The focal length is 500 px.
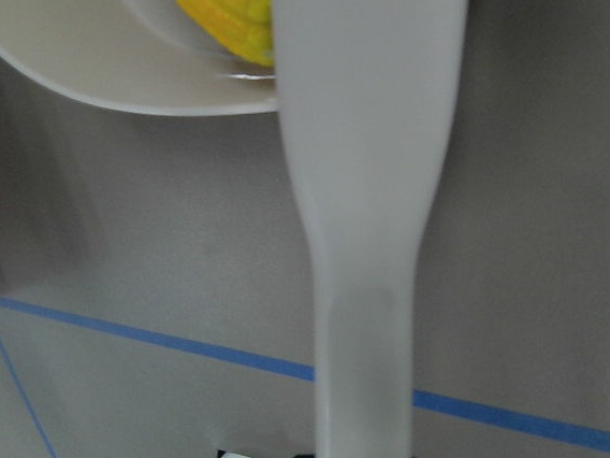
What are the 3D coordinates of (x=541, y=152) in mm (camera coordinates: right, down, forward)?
(77, -25, 159)

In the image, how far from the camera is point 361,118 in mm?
103

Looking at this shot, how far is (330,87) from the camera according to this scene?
10.3cm

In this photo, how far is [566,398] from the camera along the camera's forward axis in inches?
7.57

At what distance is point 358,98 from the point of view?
0.10 m

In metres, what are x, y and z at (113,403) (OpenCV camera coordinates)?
(-0.152, 0.138, 0.400)

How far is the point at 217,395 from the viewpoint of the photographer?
318 mm

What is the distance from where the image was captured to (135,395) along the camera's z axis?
0.38m

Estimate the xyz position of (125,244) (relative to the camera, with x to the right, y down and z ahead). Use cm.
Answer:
(-10.8, 0.9, 30.1)

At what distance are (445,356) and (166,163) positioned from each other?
16.2 centimetres

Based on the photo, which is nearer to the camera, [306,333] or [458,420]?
[458,420]

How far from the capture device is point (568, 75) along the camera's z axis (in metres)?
0.15

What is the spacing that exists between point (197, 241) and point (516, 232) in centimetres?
16.0

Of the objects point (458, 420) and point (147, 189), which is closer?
point (458, 420)

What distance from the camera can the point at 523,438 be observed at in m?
0.21

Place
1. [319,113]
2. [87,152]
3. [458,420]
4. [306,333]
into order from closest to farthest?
[319,113], [458,420], [306,333], [87,152]

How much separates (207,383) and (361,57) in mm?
264

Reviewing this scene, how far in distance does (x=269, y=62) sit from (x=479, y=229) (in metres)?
0.10

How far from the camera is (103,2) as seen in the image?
8.39 inches

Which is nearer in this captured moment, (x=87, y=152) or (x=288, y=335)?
(x=288, y=335)

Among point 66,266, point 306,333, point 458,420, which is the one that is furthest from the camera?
point 66,266

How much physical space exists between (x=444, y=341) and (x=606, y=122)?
4.21 inches

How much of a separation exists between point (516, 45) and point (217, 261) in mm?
176
